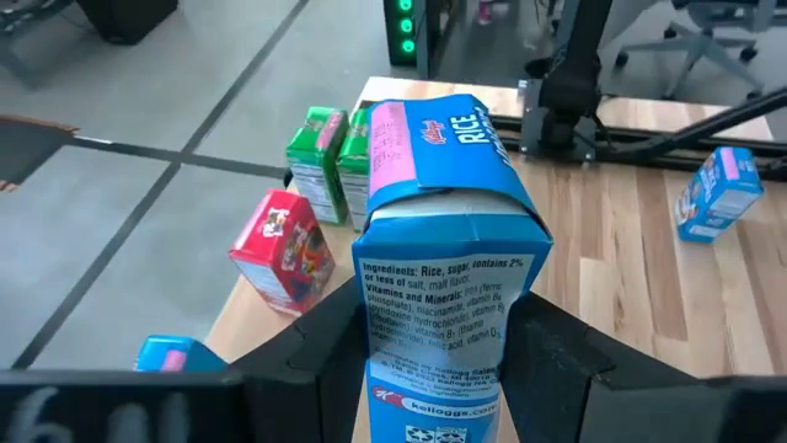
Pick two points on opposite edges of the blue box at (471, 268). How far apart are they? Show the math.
Physical size ≈ 3.8 cm
Edges: (354, 268), (540, 268)
Size in pixels = 540 − 354 = 186 px
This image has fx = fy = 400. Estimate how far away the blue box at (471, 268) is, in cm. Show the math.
Depth = focal length × physical size / size in pixels = 400 × 3.8 / 186 = 8.2 cm
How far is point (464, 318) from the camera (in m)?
0.084
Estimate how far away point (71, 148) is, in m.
2.156
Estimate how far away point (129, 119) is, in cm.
227.3
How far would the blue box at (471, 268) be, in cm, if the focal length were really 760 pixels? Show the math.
Depth = focal length × physical size / size in pixels = 760 × 3.8 / 186 = 15.5 cm
